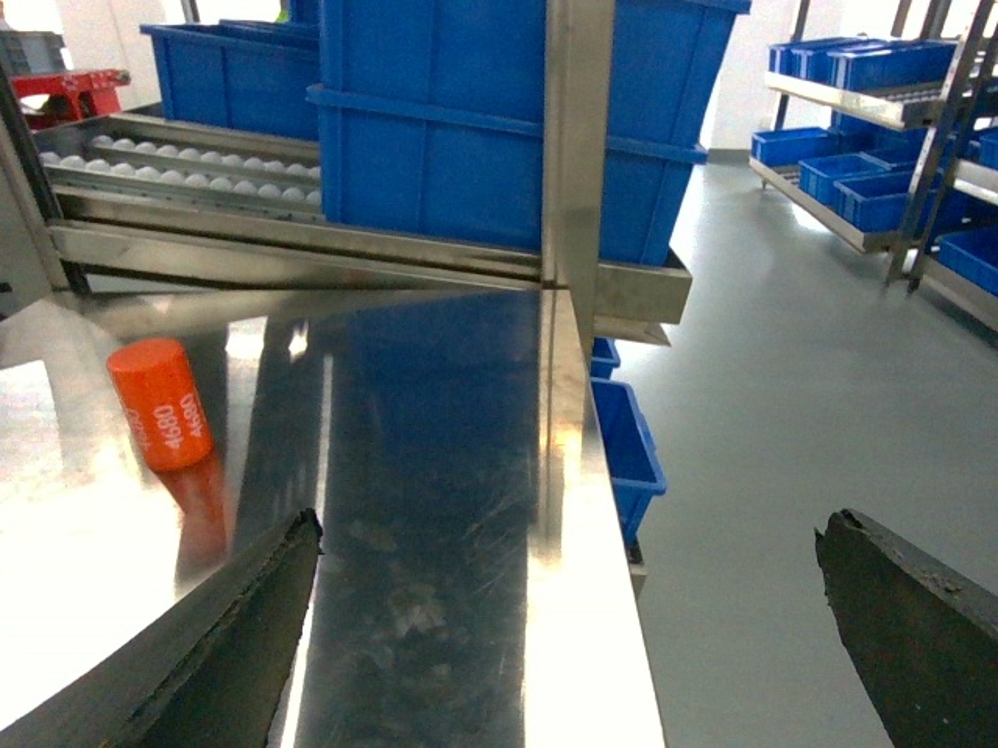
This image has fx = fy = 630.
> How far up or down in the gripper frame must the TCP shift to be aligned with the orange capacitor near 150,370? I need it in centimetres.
down by 12.5 centimetres
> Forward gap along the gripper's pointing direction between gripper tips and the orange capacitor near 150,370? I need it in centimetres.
27.7 centimetres
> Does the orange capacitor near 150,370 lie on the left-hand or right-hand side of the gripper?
left
